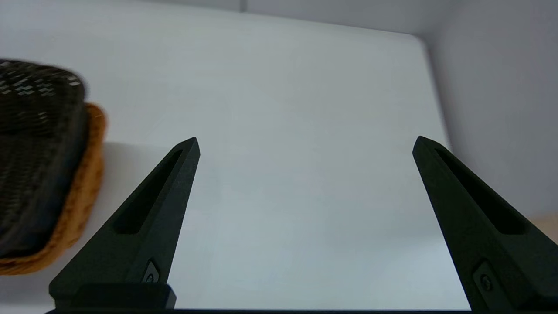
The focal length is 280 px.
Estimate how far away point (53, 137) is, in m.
0.27
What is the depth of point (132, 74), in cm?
46.1
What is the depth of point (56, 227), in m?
0.27
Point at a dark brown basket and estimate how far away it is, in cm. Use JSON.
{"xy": [43, 112], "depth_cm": 28.6}
